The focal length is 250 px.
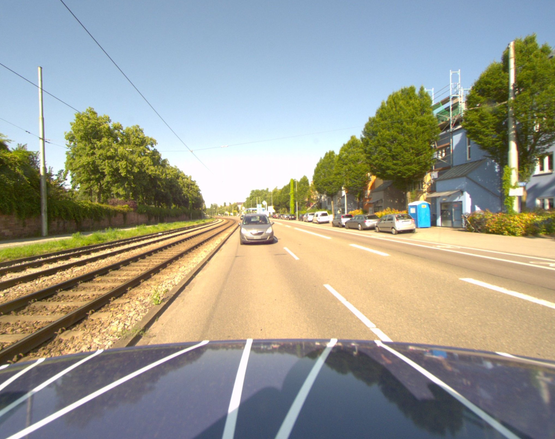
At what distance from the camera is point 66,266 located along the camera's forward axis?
27.4 ft

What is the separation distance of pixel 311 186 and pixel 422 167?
41.5m

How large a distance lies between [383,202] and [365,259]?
24.2 meters

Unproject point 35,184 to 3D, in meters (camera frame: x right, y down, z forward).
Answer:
(-16.31, -2.32, 14.94)

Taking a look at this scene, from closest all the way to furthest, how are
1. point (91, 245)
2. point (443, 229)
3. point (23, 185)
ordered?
point (91, 245), point (23, 185), point (443, 229)

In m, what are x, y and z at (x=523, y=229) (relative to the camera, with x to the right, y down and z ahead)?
(12.99, 0.54, 14.98)

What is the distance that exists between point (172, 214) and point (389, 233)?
41.7 meters

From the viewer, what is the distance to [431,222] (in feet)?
89.0

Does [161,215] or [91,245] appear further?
[161,215]

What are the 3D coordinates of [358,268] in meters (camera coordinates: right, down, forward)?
(2.24, 1.38, 7.40)

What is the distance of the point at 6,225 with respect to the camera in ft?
42.8

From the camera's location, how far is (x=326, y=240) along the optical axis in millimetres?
14587

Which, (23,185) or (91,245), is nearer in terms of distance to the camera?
(91,245)

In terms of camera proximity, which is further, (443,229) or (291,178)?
(291,178)

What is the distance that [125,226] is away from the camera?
28.3m

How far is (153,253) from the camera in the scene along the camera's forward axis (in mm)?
10373

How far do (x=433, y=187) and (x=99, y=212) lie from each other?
33.0 metres

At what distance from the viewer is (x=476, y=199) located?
1976cm

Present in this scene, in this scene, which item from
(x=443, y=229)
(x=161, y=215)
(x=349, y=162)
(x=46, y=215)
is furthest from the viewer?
(x=161, y=215)

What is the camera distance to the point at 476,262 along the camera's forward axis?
8804 millimetres

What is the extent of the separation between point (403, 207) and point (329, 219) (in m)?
10.4

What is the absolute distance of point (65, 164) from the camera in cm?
3286

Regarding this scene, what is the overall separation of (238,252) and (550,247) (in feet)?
45.4
